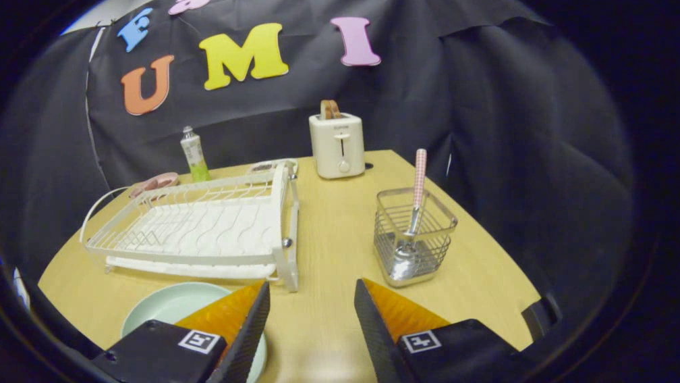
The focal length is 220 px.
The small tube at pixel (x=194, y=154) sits 542 mm from the camera.
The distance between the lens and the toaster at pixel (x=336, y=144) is 510 mm.
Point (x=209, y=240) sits 317 mm from the camera.
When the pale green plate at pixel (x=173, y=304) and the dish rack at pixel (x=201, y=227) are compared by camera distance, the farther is the dish rack.
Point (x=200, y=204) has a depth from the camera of 432 mm.
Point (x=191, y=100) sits 663 mm from the camera.
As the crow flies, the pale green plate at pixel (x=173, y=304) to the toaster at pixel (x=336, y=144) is 492 mm.
